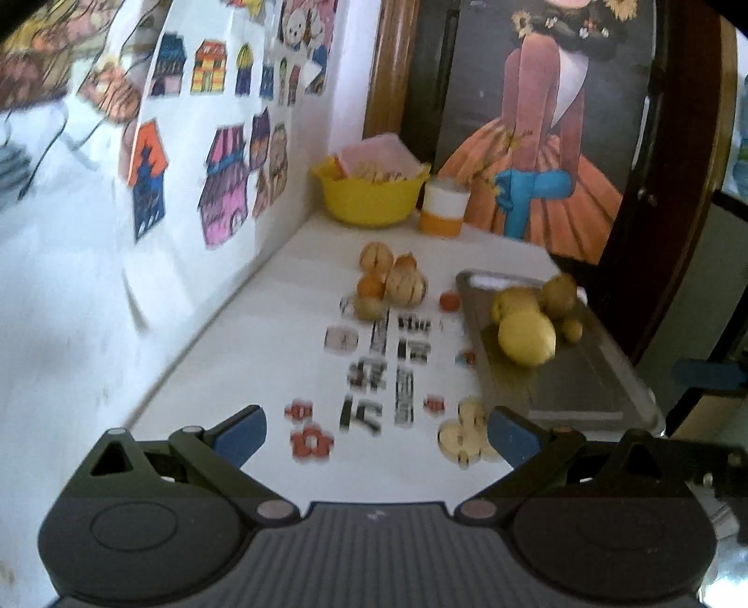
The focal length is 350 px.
Was the camera aimed too far right to have the metal tray near 590,389 centred?
no
Would cropping away the left half of the photo leave the part of the metal tray near 590,389 in it?
yes
